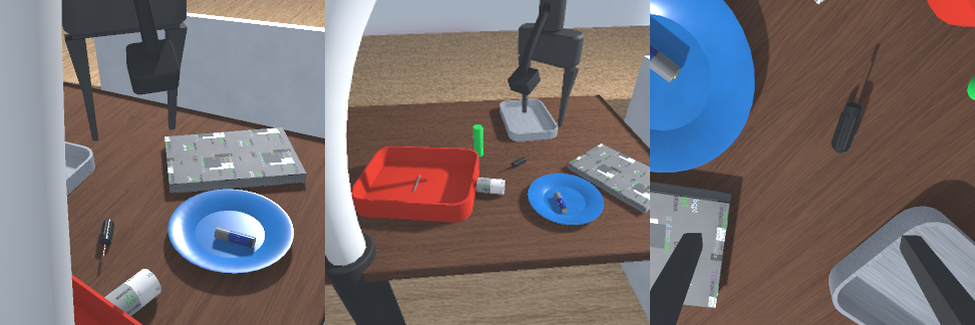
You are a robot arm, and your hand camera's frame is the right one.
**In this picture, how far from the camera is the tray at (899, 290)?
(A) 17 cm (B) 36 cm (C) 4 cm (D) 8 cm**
(B) 36 cm

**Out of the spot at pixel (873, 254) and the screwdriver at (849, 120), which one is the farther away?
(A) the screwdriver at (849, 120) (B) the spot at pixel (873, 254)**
(B) the spot at pixel (873, 254)

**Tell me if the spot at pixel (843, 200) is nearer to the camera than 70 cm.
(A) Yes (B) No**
(A) Yes

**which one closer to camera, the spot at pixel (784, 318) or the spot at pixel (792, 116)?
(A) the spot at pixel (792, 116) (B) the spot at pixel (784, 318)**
(A) the spot at pixel (792, 116)

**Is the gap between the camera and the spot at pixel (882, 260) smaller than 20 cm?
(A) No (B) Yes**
(A) No

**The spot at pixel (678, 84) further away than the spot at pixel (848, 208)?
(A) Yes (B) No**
(B) No

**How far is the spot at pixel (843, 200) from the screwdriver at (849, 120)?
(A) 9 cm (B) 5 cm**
(A) 9 cm

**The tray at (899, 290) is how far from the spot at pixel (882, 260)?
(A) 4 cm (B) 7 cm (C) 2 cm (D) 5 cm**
(D) 5 cm

